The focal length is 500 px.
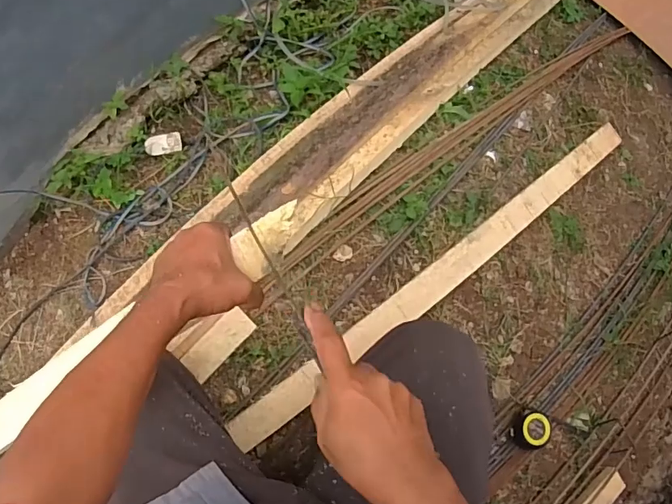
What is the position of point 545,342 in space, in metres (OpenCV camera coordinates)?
(0.418, 0.157, 0.915)

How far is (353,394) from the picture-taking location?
360 millimetres

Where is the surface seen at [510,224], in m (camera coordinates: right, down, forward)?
(0.331, -0.063, 0.913)

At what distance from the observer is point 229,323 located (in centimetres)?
76.4

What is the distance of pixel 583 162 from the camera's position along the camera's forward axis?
3.298 feet

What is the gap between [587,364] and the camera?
91.0 cm

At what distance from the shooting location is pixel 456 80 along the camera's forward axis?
1.004m

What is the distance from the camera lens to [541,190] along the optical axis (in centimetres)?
95.7

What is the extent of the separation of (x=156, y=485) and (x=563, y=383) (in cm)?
76.7

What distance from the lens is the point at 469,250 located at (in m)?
0.885

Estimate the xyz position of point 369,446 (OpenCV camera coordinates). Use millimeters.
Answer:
(27, 140, 345)

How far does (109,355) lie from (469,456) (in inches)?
16.11

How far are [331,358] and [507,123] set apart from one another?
83.7 centimetres

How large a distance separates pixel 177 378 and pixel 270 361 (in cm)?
20.7

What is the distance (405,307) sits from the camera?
830 mm

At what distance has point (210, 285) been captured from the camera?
0.438m
